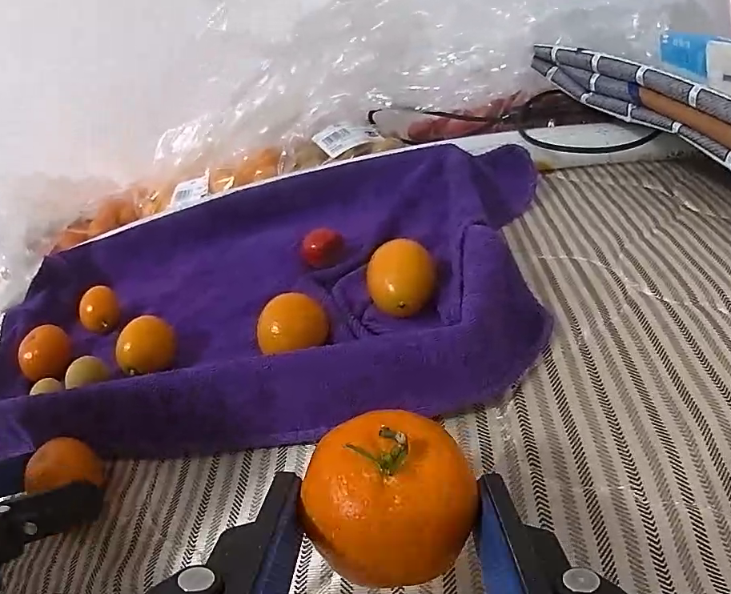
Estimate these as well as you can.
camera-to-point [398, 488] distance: 94 millimetres
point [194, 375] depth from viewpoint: 182 millimetres
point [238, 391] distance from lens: 180 millimetres
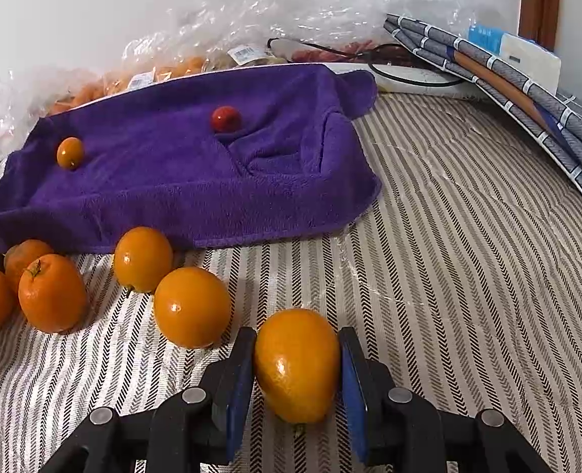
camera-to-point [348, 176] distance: 154 millimetres
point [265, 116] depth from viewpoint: 252 millimetres
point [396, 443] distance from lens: 58 millimetres
